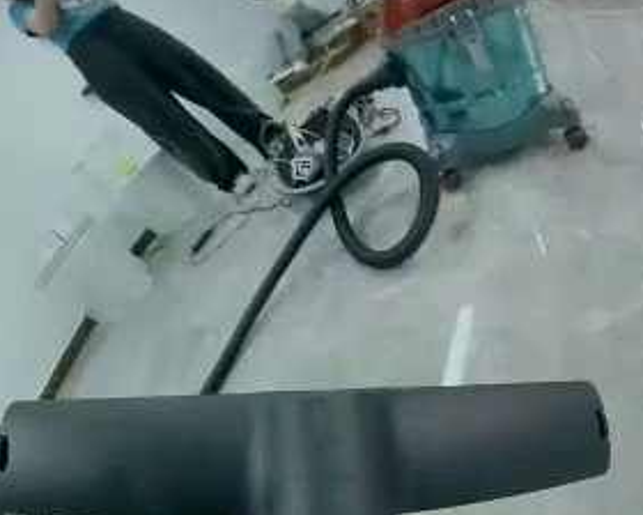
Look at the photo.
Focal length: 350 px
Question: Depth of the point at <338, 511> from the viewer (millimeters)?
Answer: I'd estimate 84 mm.

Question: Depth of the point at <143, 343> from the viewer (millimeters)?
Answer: I'd estimate 1304 mm.

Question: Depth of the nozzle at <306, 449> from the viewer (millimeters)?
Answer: I'd estimate 95 mm.

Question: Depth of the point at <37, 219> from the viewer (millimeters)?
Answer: I'd estimate 1894 mm.

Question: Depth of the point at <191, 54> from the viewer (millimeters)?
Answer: I'd estimate 1490 mm.

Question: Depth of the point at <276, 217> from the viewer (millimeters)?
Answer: I'd estimate 1265 mm.

